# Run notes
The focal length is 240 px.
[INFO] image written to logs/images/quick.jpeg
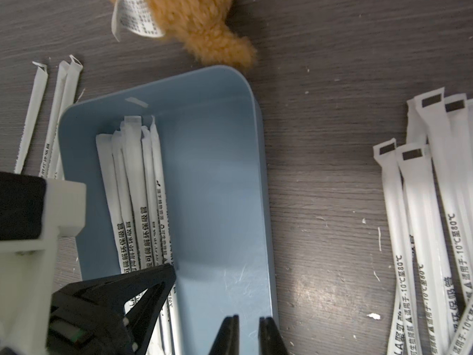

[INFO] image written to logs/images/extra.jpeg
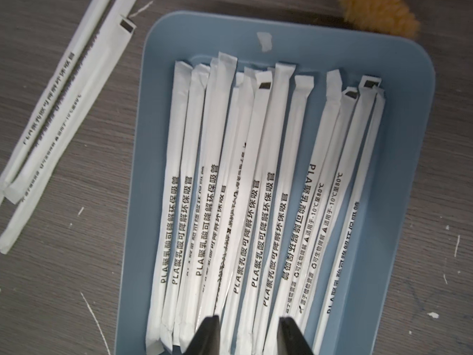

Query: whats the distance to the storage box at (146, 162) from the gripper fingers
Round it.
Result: 14 cm
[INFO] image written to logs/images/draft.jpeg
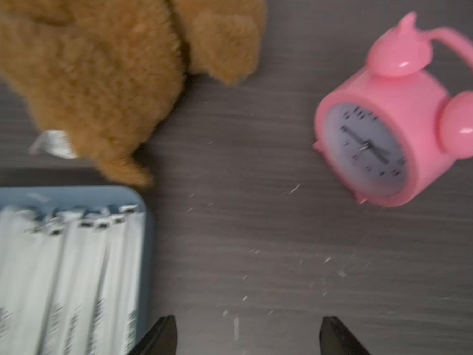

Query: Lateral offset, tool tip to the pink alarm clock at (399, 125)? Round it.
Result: 9 cm right
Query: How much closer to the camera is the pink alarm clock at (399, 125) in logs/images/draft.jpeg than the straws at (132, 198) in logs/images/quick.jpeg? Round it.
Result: 8 cm
